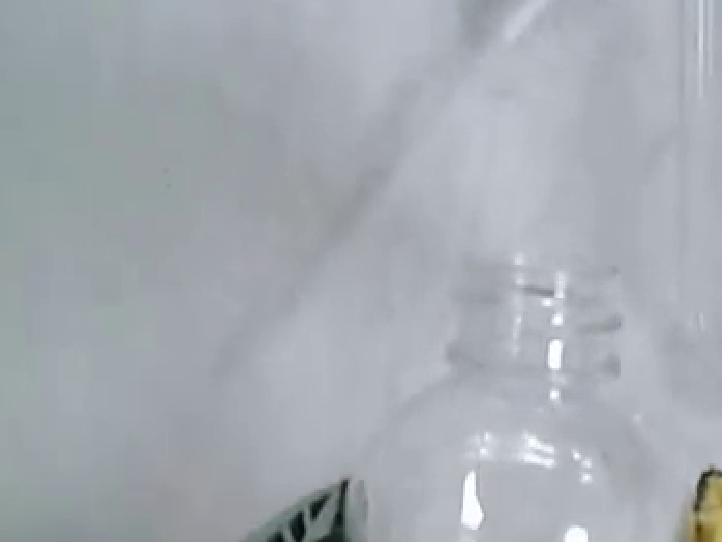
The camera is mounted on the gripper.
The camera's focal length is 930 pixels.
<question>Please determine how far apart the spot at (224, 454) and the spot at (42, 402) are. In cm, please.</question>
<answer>Around 4.2 cm.</answer>
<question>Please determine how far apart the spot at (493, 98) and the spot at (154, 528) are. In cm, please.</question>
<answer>Around 12.0 cm.</answer>
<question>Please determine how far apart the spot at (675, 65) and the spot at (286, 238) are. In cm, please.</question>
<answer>Around 8.9 cm.</answer>
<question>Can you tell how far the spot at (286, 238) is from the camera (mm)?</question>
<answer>Roughly 205 mm from the viewpoint.</answer>
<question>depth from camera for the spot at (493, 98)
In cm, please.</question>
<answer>It's roughly 19.6 cm from the lens.</answer>
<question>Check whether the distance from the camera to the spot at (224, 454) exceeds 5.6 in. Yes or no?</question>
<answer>Yes.</answer>
